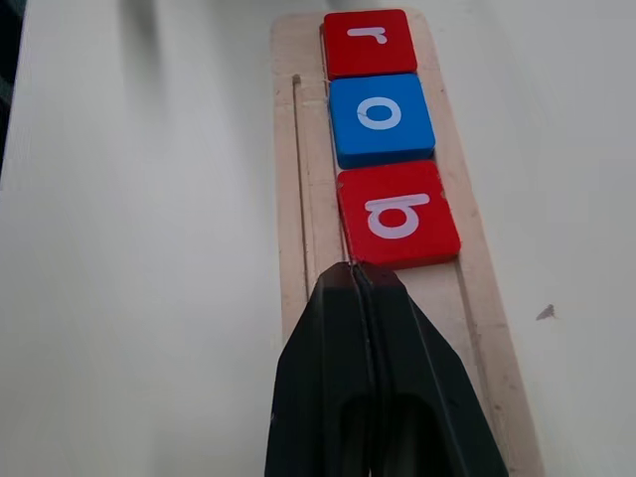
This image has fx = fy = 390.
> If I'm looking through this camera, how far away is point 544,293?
121 mm
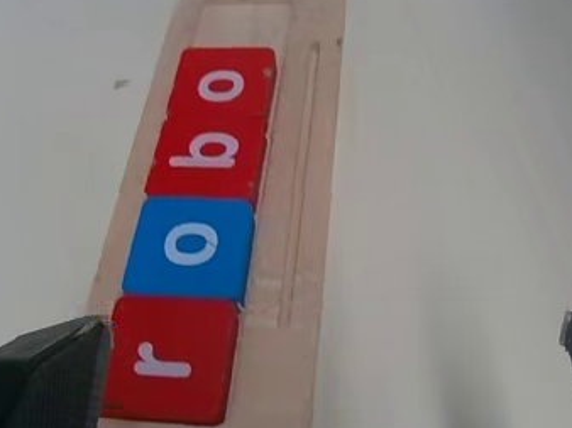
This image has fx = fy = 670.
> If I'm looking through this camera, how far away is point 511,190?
183 mm
